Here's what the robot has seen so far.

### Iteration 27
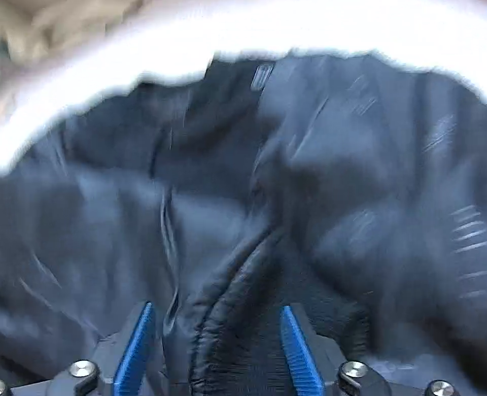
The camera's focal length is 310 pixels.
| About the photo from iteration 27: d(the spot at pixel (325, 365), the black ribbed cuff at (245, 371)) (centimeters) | 6.6 |

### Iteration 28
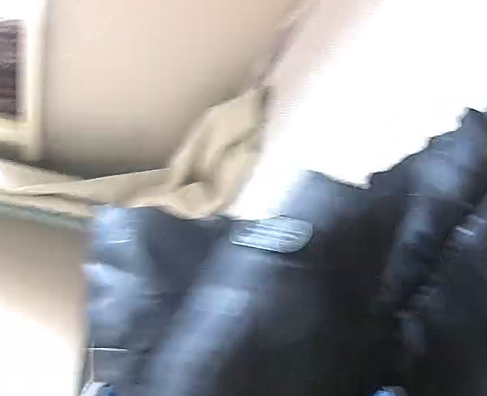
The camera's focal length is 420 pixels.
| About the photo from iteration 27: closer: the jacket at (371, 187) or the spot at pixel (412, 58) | jacket at (371, 187) |
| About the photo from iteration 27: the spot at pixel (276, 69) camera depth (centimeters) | 26.9 |

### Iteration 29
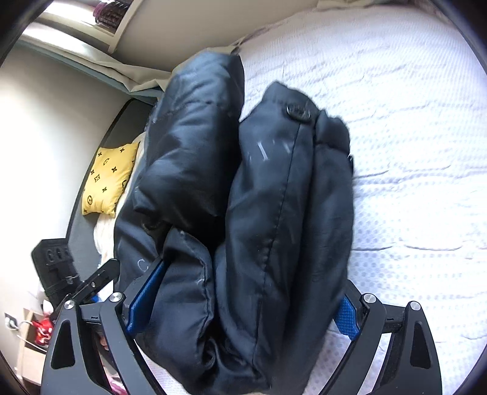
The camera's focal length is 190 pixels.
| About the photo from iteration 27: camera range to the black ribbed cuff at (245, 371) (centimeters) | 12.9 |
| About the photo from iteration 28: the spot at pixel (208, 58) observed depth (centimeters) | 89.4 |
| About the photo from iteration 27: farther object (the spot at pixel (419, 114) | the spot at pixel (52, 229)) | spot at pixel (52, 229) |
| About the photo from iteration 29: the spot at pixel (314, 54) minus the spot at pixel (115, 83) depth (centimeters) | -44.6 |
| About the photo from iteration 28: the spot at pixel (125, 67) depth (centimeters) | 91.7 |
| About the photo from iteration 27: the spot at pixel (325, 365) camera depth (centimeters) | 7.7 |
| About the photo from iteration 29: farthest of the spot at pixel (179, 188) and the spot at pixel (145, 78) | spot at pixel (145, 78) |
